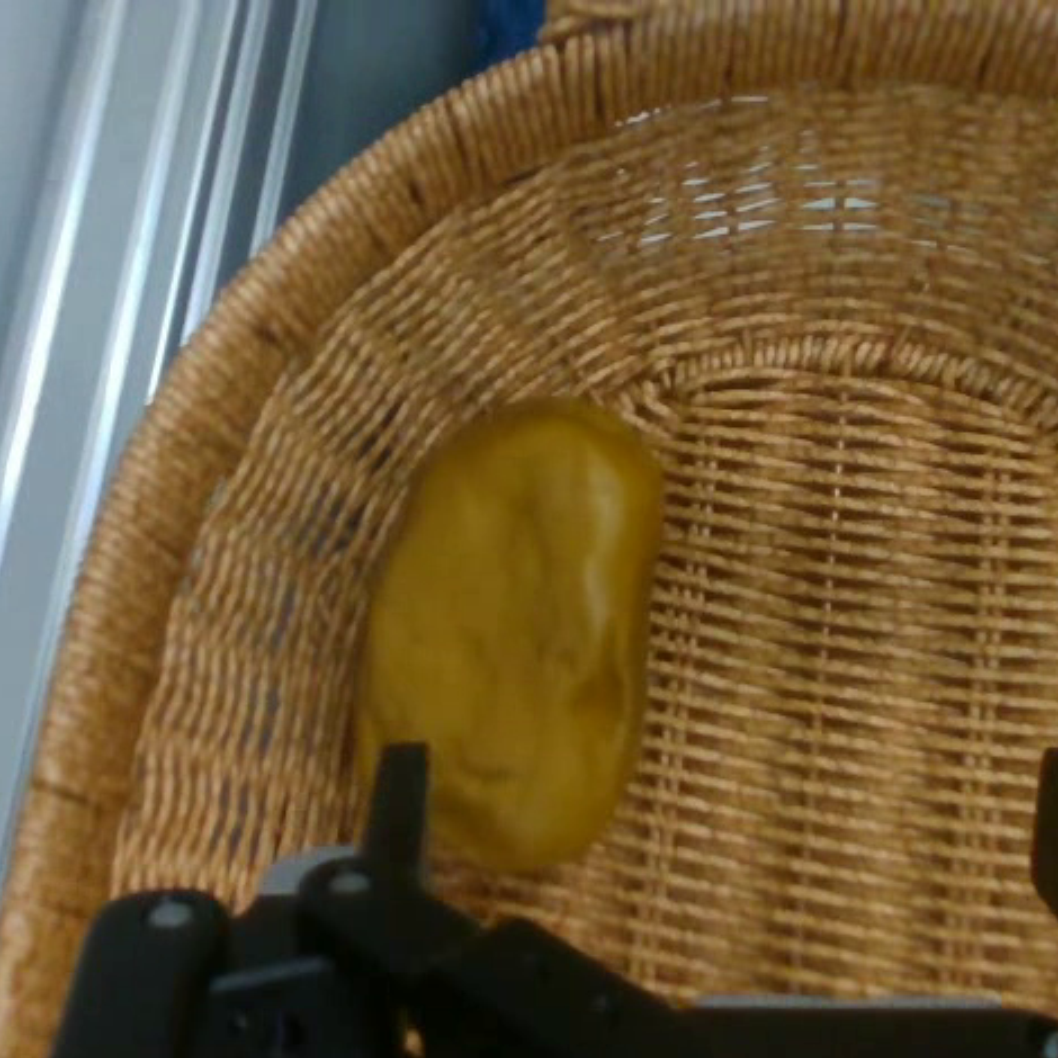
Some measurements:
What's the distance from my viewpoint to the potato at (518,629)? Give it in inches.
Depth: 9.7 inches.
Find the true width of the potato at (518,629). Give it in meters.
My estimate is 0.052 meters.
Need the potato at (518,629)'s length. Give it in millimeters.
I'd say 89 millimeters.
